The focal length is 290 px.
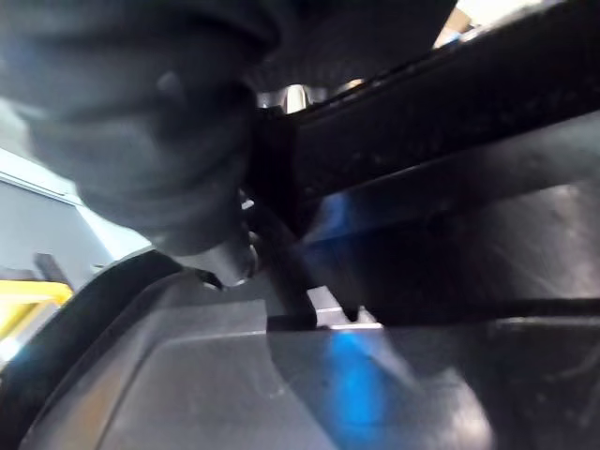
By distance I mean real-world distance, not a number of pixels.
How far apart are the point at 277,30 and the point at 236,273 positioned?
62mm

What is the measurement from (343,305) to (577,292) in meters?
0.07

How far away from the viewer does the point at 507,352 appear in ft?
0.41

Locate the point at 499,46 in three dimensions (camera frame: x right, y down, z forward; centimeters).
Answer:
(4.6, -4.1, 6.3)

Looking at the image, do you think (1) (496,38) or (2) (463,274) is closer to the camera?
(1) (496,38)

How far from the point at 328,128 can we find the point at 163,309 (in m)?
0.14

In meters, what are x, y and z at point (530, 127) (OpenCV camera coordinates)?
(0.063, -0.029, 0.076)

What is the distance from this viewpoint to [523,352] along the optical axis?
12.4cm

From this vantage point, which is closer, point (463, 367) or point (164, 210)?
point (164, 210)

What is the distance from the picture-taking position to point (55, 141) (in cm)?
5.1

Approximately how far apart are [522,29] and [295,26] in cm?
4.7

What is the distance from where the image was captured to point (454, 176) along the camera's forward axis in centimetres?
8.7

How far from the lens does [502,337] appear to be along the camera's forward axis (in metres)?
0.09

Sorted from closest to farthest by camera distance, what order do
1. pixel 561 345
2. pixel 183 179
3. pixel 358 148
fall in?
pixel 183 179
pixel 358 148
pixel 561 345

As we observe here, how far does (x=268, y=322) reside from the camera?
0.12 metres

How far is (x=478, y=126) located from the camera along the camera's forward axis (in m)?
0.08

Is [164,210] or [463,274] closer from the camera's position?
[164,210]

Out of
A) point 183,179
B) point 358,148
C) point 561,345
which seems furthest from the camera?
point 561,345

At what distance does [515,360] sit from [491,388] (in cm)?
1.6

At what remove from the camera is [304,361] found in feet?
0.36

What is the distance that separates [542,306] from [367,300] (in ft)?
0.16

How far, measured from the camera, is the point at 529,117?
2.91 inches

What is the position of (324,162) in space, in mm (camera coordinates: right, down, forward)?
(11, -22, 85)
